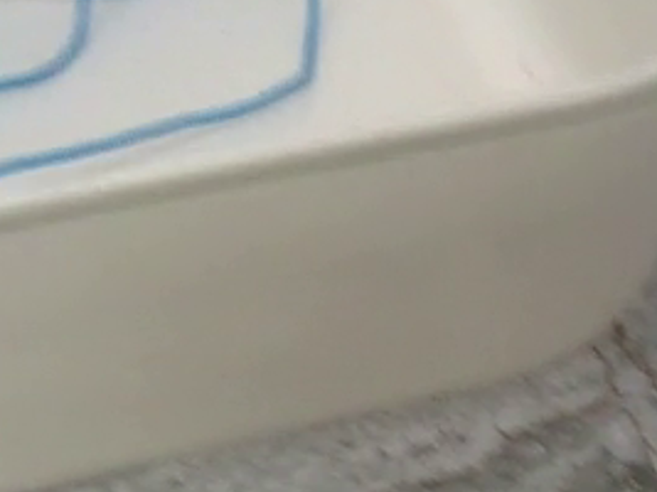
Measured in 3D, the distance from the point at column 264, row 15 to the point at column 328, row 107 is 1.7 in.
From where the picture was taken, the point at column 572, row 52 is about 9.3 in away.
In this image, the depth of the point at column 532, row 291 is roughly 6.2 in.
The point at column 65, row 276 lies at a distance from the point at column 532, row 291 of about 2.9 in.
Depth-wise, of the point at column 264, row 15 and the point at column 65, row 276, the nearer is the point at column 65, row 276.
